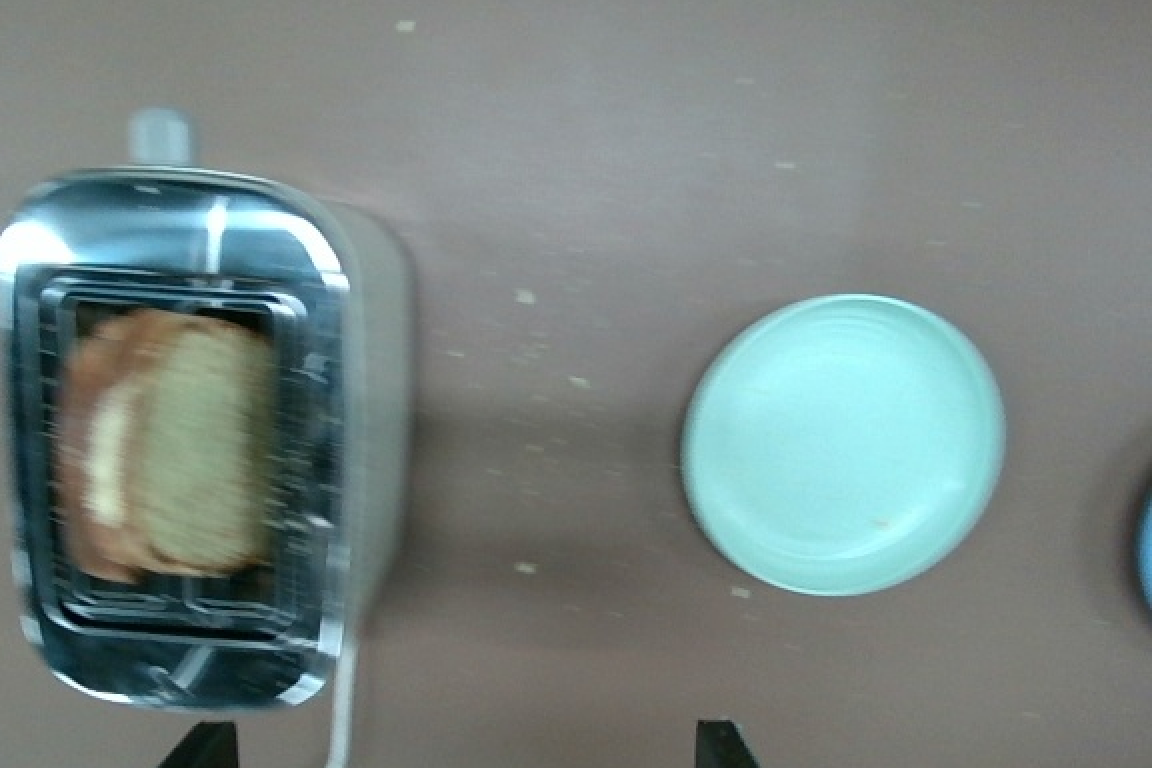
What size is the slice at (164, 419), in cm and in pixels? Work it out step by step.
Real size ≈ 10.0 cm
Edge pixels: (159, 570), (168, 312)
Size in pixels = sqrt((168 - 159)^2 + (570 - 312)^2) = 258 px
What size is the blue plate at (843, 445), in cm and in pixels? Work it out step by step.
Real size ≈ 20.4 cm
Edge pixels: (683, 445), (1003, 445)
Size in pixels = 1003 - 683 = 320 px
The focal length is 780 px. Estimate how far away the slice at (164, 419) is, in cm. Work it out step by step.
Distance from the camera = focal length * real size / size in pixels = 780 * 10.0 / 258 = 30.2 cm
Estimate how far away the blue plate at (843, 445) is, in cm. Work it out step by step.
Distance from the camera = focal length * real size / size in pixels = 780 * 20.4 / 320 = 49.7 cm
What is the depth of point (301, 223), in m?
0.318
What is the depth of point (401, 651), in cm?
55.5
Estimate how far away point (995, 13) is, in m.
0.463
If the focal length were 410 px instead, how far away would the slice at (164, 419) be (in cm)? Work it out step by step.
Distance from the camera = focal length * real size / size in pixels = 410 * 10.0 / 258 = 15.9 cm
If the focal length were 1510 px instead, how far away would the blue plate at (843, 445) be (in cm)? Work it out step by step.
Distance from the camera = focal length * real size / size in pixels = 1510 * 20.4 / 320 = 96.3 cm
